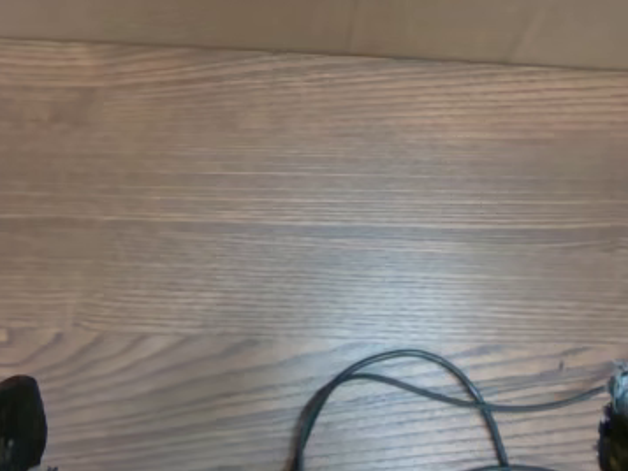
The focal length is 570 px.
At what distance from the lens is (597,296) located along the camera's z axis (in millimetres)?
459

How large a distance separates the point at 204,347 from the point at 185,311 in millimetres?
31

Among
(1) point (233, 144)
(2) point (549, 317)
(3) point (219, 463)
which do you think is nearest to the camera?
(3) point (219, 463)

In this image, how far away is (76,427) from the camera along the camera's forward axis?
16.53 inches

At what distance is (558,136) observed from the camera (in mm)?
499

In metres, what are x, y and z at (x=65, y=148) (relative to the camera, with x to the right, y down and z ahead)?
(-0.207, -0.073, 0.481)

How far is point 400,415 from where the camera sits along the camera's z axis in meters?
0.43

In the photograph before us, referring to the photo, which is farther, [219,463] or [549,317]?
[549,317]

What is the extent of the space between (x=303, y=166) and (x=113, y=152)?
160mm

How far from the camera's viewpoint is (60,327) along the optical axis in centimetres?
43.9

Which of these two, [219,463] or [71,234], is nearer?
[219,463]

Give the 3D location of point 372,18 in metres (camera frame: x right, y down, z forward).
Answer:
(0.048, -0.181, 0.468)

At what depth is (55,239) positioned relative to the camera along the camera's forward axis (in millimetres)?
458

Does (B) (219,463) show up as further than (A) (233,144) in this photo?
No

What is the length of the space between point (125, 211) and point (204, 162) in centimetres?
7.5

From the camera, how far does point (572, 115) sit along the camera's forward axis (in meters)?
0.51

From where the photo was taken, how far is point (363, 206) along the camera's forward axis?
0.47 metres

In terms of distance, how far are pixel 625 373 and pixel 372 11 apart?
35.1 cm

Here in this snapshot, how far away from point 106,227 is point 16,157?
0.329 ft

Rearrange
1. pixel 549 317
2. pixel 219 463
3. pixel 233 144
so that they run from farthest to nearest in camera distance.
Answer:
pixel 233 144
pixel 549 317
pixel 219 463

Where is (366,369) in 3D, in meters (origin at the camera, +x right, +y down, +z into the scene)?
(0.040, 0.102, 0.438)

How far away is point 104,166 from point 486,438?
0.37m

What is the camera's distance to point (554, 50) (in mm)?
498
